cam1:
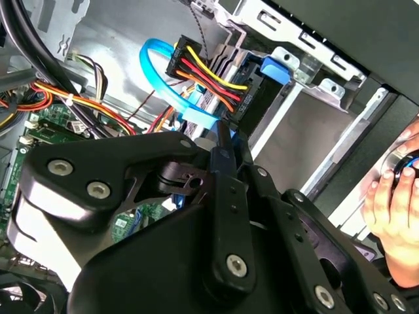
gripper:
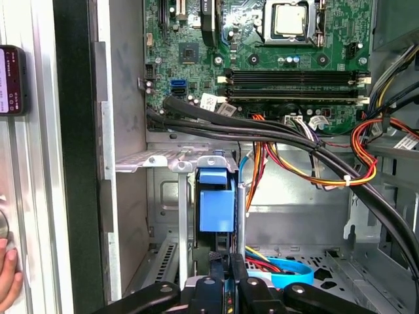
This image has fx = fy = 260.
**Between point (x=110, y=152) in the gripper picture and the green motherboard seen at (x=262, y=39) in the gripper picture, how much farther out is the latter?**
13.1 centimeters

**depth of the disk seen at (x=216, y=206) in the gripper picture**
16.0 centimeters

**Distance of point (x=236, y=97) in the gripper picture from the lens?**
26.8 centimeters

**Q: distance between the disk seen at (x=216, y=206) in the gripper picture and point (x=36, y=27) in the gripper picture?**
30.9 centimeters

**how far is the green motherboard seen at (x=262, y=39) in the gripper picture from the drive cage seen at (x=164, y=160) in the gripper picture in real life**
19.8 centimeters

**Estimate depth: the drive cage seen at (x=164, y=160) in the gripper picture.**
15.7 centimeters

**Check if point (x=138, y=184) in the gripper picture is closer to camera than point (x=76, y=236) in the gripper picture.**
nope

